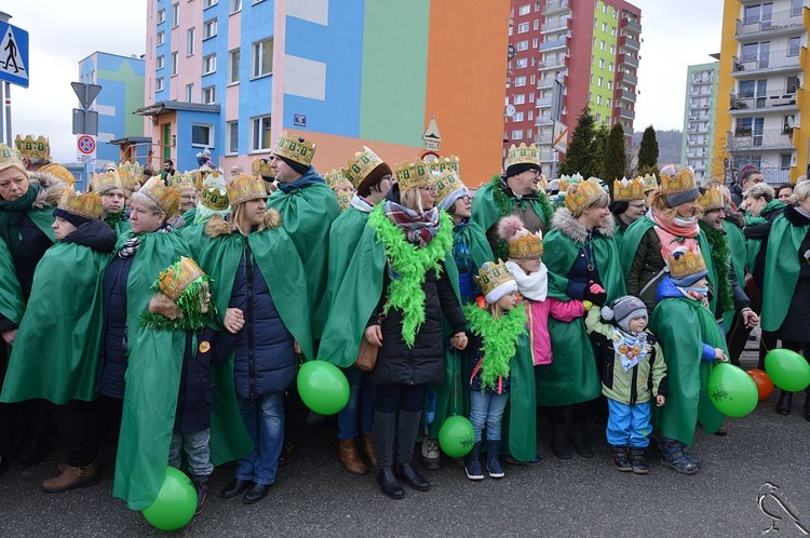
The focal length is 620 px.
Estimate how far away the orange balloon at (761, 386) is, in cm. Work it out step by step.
Edges: (752, 368), (766, 400)
Real size ≈ 33.4 cm
Apparent size = √((766 - 752)² + (400 - 368)²) = 35 px
Depth = focal length · real size / apparent size = 620 · 33.4 / 35 = 591.7 cm
